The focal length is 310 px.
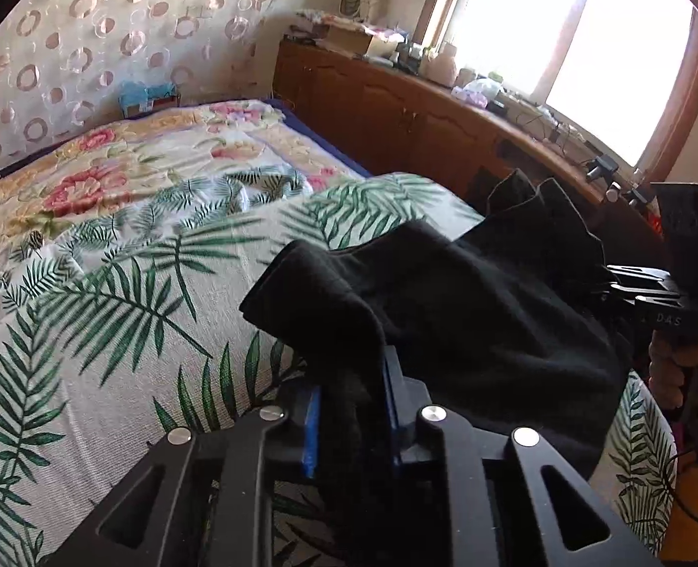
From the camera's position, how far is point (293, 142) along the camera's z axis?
0.88 meters

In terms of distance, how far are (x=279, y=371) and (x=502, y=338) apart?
0.11m

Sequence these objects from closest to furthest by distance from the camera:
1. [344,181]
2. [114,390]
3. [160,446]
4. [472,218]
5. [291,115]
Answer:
1. [160,446]
2. [114,390]
3. [472,218]
4. [344,181]
5. [291,115]

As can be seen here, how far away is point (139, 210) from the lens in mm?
510

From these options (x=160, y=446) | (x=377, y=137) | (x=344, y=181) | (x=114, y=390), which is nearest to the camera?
(x=160, y=446)

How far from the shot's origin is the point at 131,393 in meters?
0.10

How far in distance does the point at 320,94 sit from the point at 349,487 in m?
1.74

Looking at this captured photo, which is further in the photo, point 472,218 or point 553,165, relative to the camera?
point 553,165

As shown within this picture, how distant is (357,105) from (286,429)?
5.038ft

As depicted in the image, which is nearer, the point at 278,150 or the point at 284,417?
the point at 284,417

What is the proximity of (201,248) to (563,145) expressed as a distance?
144.9cm

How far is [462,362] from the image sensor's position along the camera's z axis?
0.14 meters

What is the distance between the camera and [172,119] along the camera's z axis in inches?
32.44

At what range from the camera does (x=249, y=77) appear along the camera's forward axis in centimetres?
148.9

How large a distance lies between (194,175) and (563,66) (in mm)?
1635

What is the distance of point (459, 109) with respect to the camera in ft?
3.30

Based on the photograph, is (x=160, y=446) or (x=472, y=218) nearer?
(x=160, y=446)

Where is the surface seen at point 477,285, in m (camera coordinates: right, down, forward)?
(0.068, 0.001, 0.152)

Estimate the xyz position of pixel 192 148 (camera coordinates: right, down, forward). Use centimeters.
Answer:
(-44.5, -38.0, 72.7)

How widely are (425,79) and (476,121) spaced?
0.44 metres

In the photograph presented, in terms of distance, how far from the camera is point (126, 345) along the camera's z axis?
11.7 cm

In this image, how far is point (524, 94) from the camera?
1134 millimetres

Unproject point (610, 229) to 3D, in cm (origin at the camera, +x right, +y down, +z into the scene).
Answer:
(61.7, -12.8, 51.9)
